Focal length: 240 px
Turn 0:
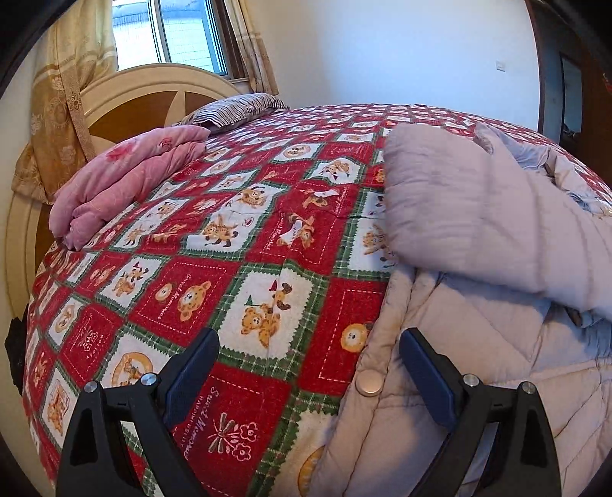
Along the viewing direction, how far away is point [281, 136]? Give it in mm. 585
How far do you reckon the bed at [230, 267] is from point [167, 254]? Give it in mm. 102
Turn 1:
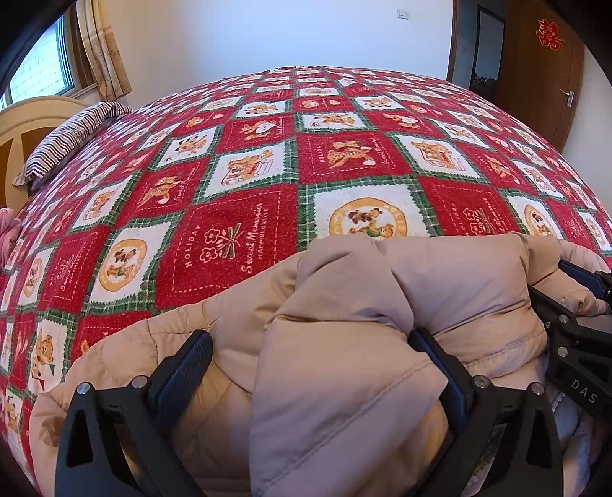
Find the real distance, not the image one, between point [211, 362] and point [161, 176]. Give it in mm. 221
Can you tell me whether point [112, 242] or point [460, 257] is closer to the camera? point [460, 257]
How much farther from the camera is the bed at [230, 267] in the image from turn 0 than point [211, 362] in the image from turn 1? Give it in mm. 111
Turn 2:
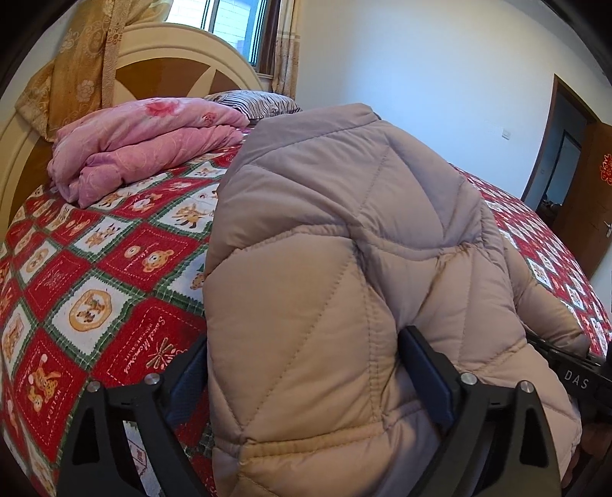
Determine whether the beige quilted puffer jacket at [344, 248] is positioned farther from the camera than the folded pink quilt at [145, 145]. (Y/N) N
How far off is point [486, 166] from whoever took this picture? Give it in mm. 1602
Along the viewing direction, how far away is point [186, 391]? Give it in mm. 70
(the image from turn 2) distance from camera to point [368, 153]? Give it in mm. 114
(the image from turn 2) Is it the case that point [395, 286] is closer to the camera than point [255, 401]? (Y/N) N
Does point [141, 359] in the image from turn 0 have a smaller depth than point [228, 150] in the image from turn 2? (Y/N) Y
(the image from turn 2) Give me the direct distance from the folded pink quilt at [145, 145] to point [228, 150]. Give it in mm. 231
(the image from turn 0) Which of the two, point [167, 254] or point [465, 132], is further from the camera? point [465, 132]
